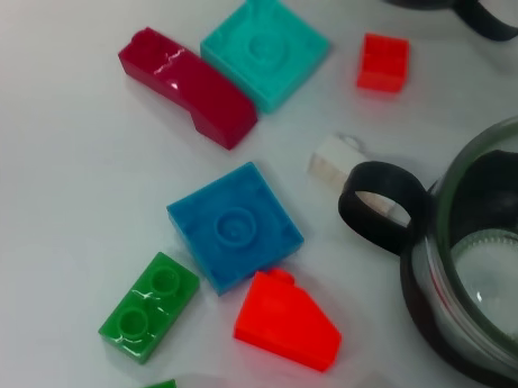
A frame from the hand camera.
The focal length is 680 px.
For my lab report, what is the width of the blue block @ 236,229?
Answer:
3.3 centimeters
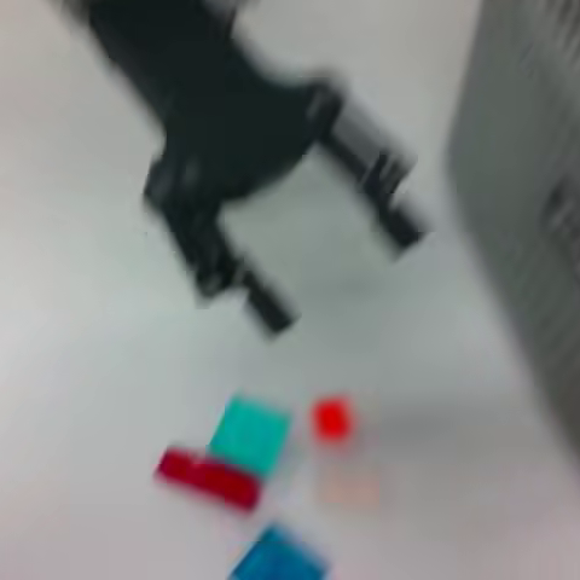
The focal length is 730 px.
For my lab report, what is the width of the small red block @ 215,477?
Answer:
1.6 centimeters
